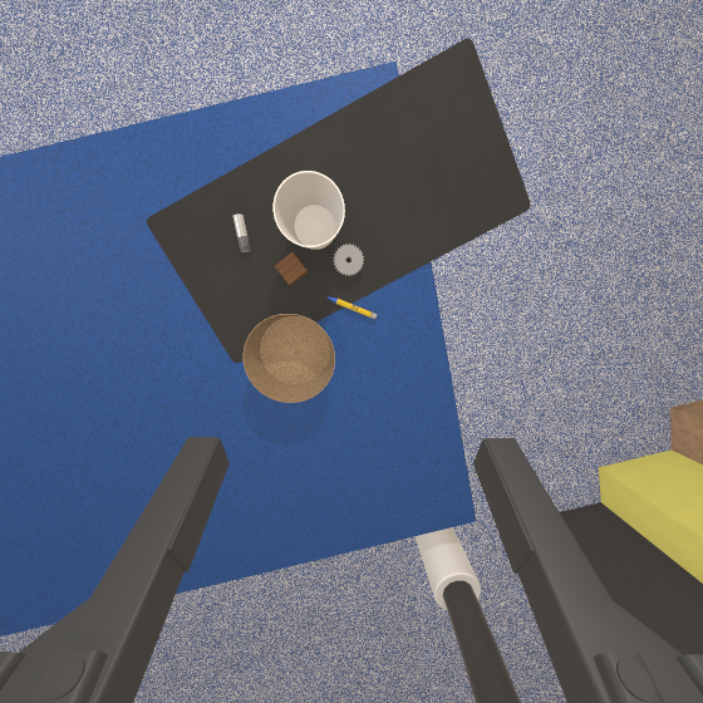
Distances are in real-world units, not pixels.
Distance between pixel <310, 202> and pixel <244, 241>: 11.0 centimetres
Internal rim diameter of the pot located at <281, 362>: 12.4 centimetres
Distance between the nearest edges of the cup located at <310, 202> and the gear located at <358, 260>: 1.3 centimetres
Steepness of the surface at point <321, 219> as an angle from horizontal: 0°
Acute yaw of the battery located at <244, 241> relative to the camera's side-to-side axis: 81°
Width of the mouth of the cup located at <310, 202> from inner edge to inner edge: 7.9 centimetres
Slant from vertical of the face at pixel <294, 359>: 90°
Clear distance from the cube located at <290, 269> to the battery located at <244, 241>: 4.5 centimetres
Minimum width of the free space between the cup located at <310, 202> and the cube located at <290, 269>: 1.4 centimetres
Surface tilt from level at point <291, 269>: 0°
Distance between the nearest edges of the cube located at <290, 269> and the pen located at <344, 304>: 4.2 centimetres
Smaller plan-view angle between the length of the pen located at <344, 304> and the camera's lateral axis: 22°
